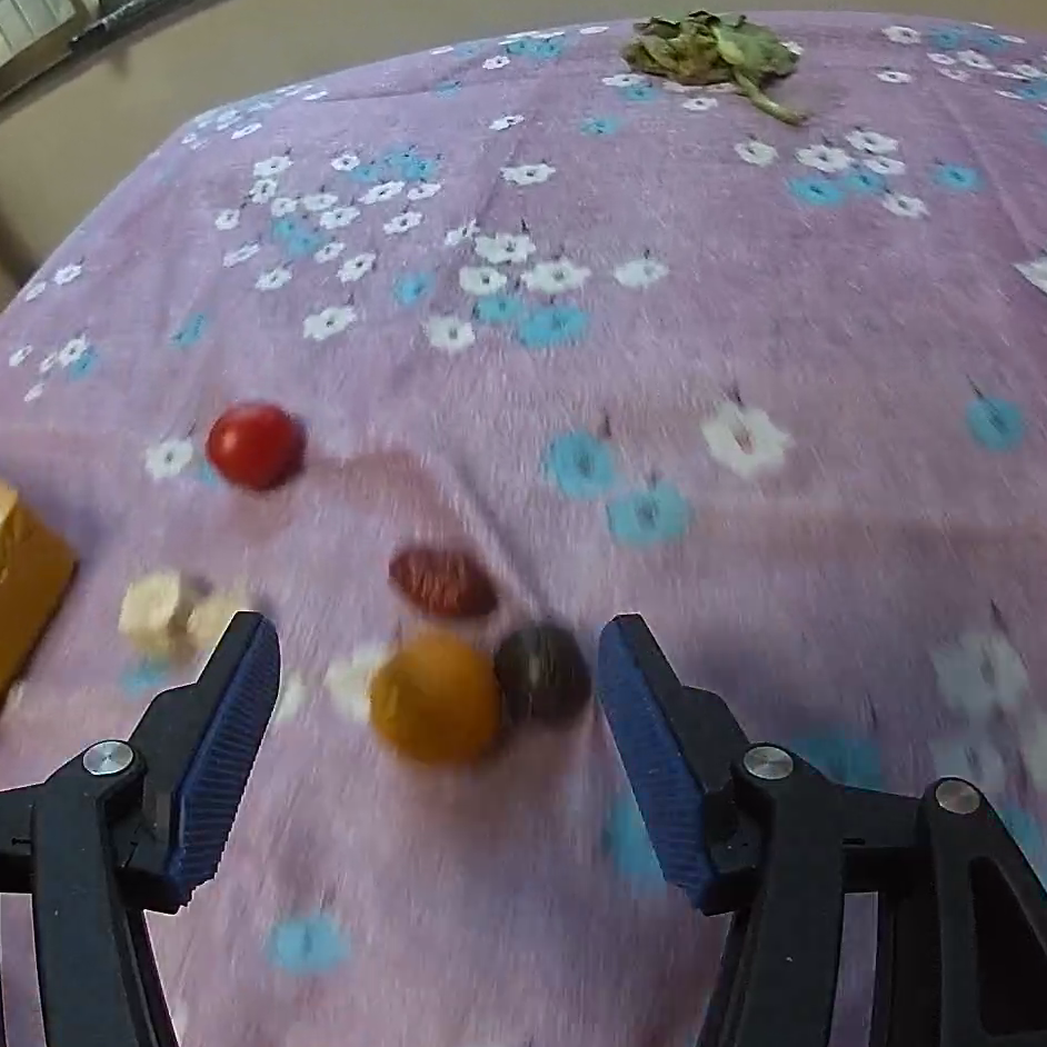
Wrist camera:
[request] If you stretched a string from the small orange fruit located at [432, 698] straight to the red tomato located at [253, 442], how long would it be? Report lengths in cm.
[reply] about 11.9 cm
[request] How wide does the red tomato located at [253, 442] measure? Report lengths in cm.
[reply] about 3.4 cm
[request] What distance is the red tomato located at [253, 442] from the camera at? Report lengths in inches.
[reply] about 9.0 in
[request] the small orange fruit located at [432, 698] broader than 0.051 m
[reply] no
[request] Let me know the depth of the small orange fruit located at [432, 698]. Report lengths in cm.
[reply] about 14.3 cm
